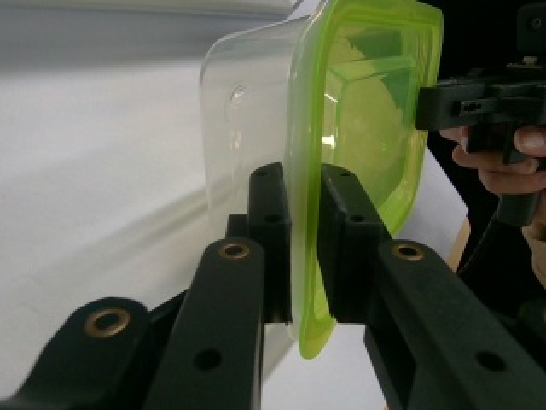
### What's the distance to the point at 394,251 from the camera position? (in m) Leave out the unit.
0.077

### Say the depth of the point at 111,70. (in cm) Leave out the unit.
20.7

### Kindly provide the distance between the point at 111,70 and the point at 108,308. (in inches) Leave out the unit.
7.2

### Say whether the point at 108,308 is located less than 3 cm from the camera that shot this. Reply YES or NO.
NO

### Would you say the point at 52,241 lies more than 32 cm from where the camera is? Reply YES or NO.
NO

